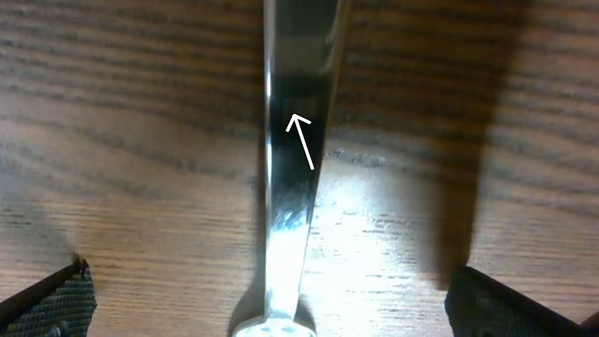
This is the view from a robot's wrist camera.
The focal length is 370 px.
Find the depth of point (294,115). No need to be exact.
about 3 inches
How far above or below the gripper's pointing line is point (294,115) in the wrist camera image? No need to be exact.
2 inches up
